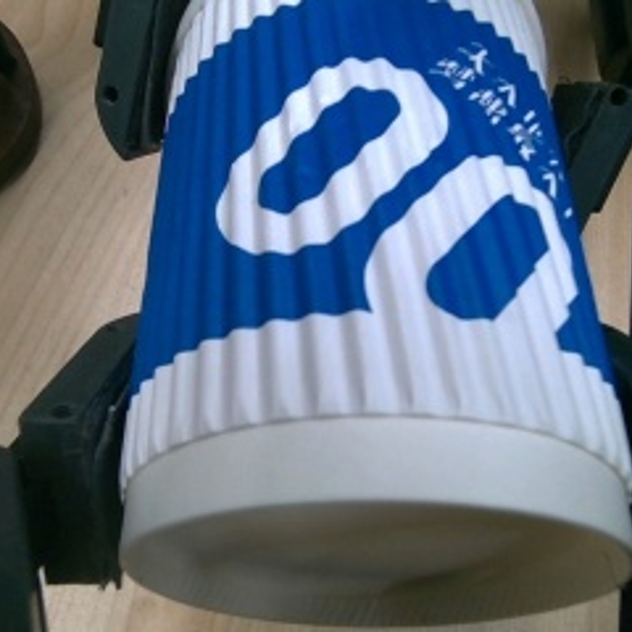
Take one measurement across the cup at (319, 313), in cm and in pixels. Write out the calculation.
True size: about 5.2 cm
Opposite edges: (143, 313), (596, 313)
Size in pixels = 596 - 143 = 453 px
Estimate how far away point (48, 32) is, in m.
0.229
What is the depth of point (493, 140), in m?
0.067
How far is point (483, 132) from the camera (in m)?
0.066
